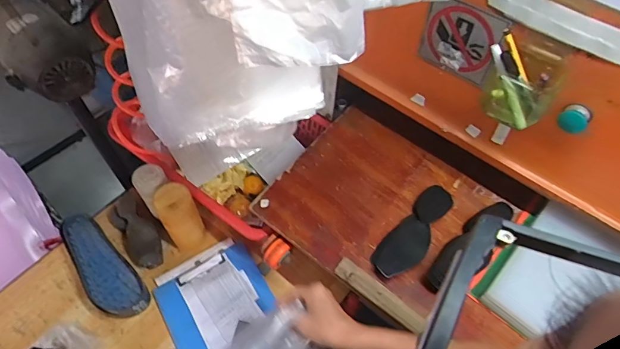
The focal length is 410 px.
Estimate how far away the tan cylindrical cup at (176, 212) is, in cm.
92.7
